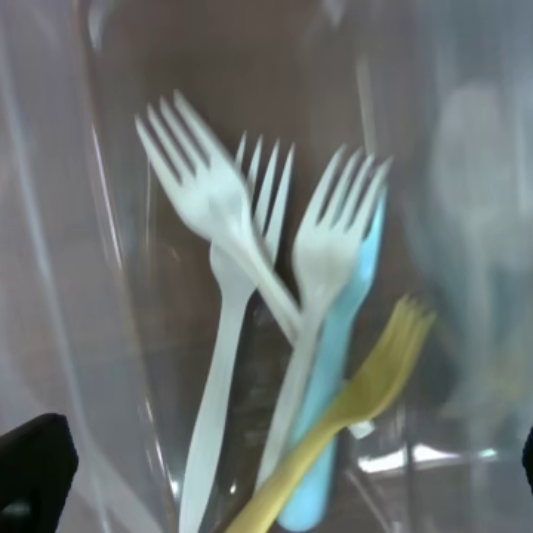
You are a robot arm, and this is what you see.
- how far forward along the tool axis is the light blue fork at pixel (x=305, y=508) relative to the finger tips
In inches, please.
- 3.1 in ahead.
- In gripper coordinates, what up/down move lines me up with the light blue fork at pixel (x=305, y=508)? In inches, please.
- You'd move 5.0 in down.
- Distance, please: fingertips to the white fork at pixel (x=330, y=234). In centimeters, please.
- My estimate: 12.0 cm.
